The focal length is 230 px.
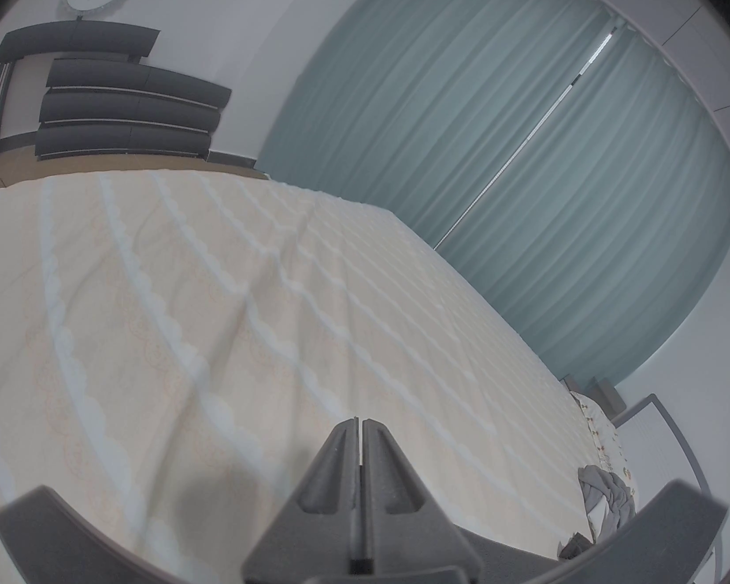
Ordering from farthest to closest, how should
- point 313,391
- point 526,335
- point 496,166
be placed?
point 526,335 > point 496,166 > point 313,391

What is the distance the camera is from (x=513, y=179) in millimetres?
1119

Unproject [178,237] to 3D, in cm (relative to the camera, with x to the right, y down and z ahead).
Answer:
(-20.2, -6.3, 20.1)

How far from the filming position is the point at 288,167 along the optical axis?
1662 mm

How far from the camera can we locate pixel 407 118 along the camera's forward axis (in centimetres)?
123.7

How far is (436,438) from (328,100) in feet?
6.48

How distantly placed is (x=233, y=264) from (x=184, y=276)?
0.06 meters

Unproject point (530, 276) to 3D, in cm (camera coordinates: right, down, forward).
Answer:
(99.7, -10.4, 120.3)

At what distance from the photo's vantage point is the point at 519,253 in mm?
1199

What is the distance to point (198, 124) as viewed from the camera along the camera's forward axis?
1.11 metres

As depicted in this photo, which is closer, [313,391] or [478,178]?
[313,391]

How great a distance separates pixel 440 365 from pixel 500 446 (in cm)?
15.6

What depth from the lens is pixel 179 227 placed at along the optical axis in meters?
0.21

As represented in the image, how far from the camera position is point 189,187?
268mm

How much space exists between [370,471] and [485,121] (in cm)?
164.3

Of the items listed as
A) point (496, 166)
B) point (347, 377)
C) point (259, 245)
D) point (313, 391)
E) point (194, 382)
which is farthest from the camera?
point (496, 166)

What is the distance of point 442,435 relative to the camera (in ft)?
0.72

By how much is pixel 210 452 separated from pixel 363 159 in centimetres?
163.5

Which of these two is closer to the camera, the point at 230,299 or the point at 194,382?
the point at 194,382

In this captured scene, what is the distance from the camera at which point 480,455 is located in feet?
0.75

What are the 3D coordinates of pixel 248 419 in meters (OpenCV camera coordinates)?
(-0.078, 0.084, 0.128)

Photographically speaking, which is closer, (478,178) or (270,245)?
(270,245)

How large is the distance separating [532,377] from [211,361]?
34.50 inches
